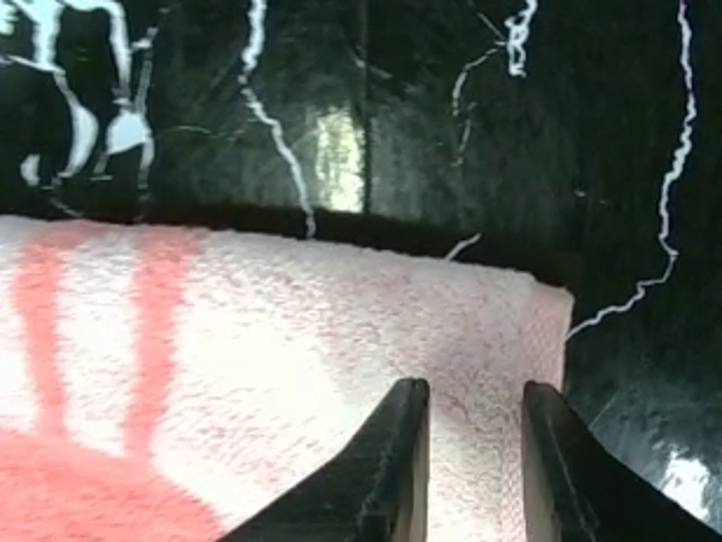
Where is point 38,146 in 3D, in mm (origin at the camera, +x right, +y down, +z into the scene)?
(-64, -25, 195)

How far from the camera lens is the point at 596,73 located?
0.156m

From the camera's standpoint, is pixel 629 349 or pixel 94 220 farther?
pixel 94 220

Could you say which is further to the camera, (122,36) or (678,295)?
(122,36)

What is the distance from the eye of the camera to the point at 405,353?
0.560ft

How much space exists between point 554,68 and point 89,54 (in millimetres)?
91

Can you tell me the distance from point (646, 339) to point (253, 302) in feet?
0.242

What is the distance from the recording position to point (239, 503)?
19.3 cm

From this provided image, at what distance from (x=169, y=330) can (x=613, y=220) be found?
0.285 feet

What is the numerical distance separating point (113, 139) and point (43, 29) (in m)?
0.025

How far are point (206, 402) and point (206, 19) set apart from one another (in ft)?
0.241

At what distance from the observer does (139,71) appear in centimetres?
18.4

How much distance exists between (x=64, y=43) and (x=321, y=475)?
0.119 m

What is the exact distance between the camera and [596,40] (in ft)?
0.508

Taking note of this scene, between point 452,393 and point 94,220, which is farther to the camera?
point 94,220

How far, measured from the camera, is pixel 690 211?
0.157m

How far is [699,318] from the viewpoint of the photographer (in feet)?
0.530

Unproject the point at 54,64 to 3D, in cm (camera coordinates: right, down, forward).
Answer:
(-5.9, -4.1, 18.9)

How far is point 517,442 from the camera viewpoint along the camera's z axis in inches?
6.69

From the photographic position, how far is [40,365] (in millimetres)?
192

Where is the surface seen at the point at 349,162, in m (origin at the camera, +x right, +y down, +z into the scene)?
(-0.002, -0.020, 0.175)
